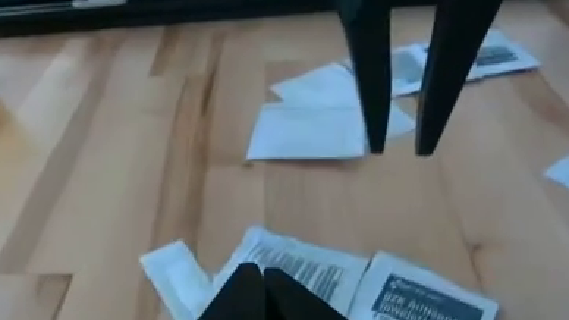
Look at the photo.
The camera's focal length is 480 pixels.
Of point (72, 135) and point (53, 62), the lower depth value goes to point (72, 135).
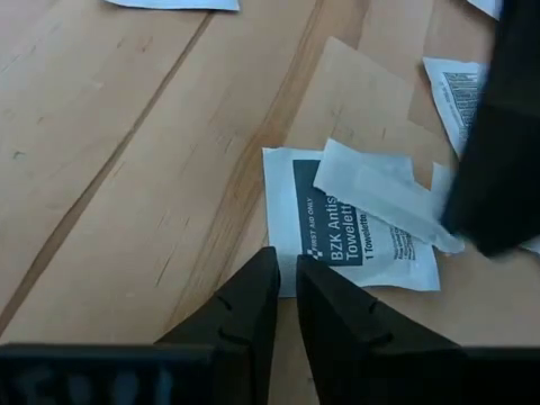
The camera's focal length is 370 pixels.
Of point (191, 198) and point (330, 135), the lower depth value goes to point (191, 198).
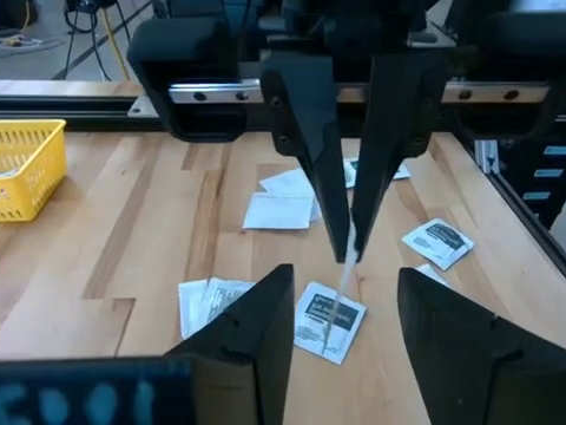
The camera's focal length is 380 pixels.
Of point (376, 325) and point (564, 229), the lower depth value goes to point (376, 325).
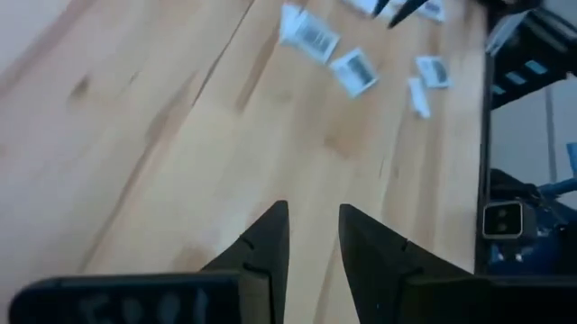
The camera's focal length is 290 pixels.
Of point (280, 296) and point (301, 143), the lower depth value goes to point (280, 296).
